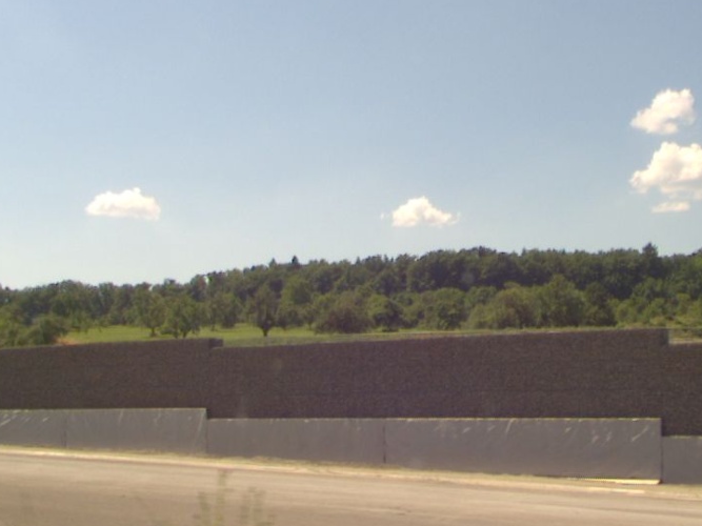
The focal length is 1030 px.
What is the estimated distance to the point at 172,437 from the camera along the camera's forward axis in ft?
151

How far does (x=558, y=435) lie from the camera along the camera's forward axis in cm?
3621

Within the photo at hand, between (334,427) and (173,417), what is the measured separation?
345 inches

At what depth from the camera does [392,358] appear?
40.6 metres

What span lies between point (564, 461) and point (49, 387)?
27.0 metres

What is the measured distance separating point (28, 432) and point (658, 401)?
31353 mm

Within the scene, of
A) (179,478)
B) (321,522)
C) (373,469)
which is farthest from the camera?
(373,469)

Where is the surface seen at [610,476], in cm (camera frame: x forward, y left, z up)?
(3504, -900, -706)

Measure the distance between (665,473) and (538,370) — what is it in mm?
5794

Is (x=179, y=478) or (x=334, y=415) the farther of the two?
(x=334, y=415)

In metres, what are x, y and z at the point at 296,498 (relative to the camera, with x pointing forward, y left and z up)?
(26.70, 1.45, -5.92)

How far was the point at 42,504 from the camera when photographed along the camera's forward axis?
79.8ft

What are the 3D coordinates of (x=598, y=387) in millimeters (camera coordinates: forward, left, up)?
(35936, -8690, -4224)

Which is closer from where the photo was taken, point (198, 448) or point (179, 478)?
point (179, 478)

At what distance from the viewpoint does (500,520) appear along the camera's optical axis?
22756 millimetres

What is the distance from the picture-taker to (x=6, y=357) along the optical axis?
52.9m

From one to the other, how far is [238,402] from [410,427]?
879cm

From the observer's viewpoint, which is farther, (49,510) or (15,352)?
(15,352)

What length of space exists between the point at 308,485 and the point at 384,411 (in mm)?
10488

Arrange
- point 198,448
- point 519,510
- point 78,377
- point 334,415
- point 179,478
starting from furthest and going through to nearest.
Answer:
1. point 78,377
2. point 198,448
3. point 334,415
4. point 179,478
5. point 519,510

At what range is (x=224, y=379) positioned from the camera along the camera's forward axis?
148 ft

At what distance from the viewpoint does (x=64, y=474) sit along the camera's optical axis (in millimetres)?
32638

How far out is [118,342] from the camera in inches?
1919
